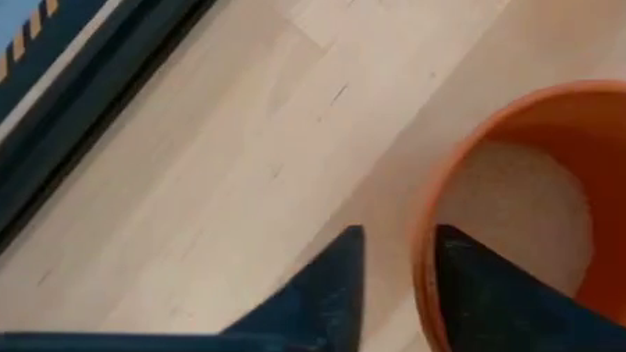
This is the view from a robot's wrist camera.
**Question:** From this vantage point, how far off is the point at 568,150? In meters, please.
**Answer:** About 0.153m.

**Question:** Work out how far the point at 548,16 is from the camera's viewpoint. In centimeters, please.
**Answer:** About 18.4cm.

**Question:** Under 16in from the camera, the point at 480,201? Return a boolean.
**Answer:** True

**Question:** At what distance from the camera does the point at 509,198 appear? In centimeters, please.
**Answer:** About 17.5cm.

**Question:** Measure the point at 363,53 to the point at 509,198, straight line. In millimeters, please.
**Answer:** About 86mm.

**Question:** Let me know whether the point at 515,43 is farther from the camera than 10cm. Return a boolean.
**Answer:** True

